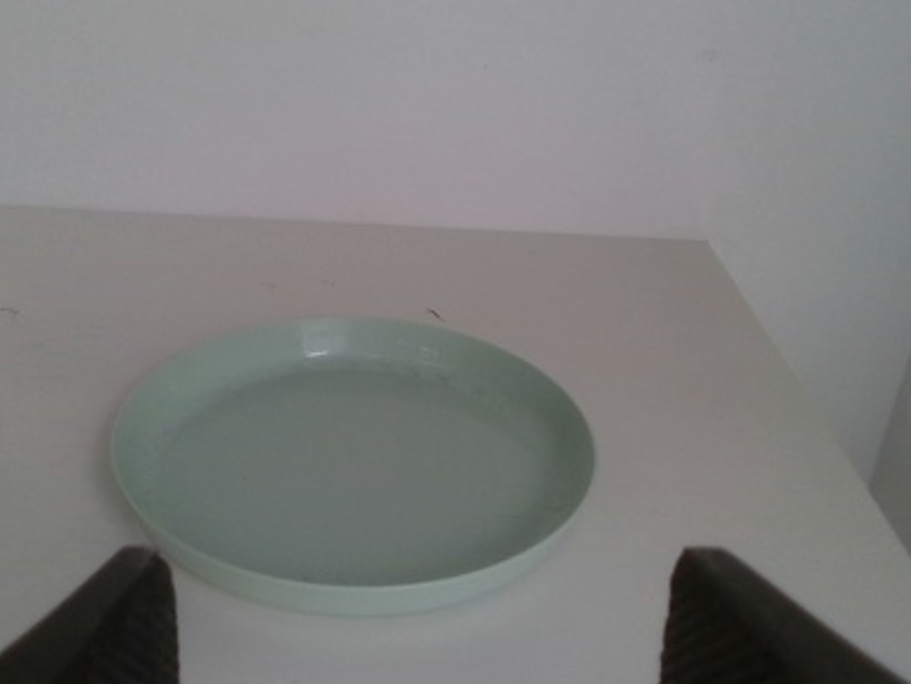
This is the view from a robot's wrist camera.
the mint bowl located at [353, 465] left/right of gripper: left
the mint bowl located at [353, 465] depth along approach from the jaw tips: 0.278 metres
